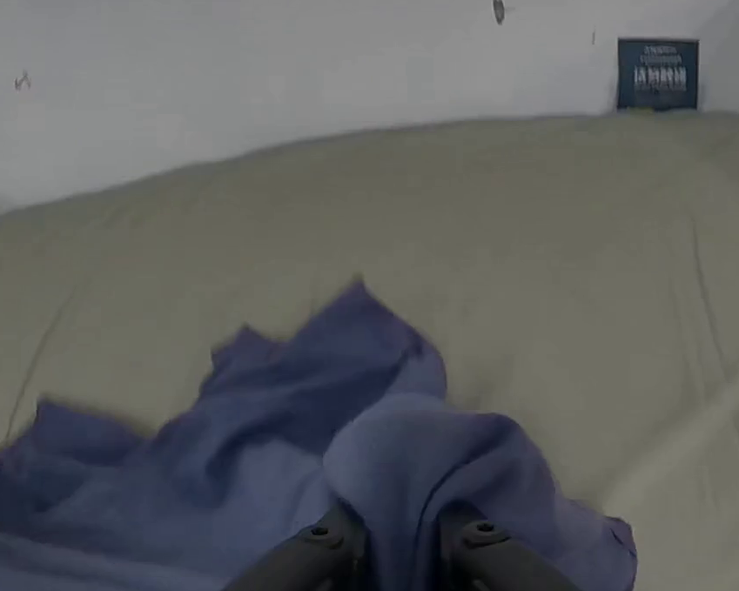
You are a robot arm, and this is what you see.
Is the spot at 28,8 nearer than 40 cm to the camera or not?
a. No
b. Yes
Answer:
a
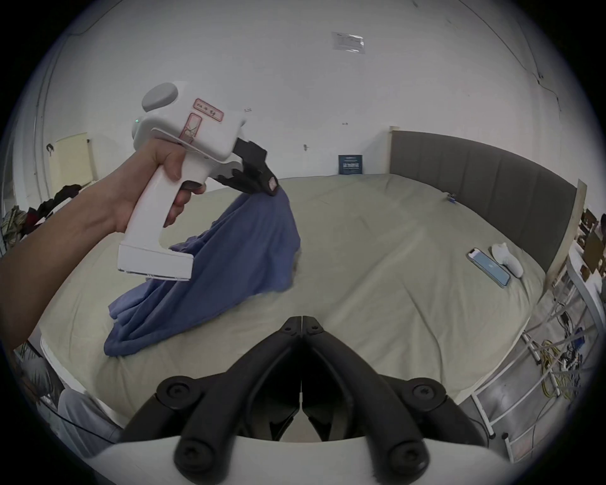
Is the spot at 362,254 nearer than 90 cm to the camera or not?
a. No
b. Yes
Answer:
b
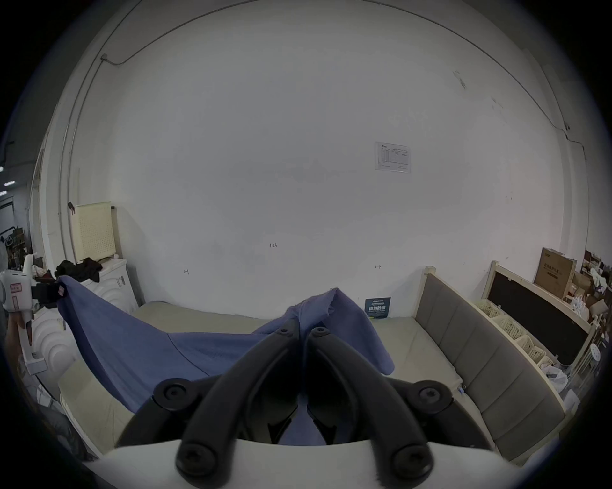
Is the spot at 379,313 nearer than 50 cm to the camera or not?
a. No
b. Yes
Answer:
a
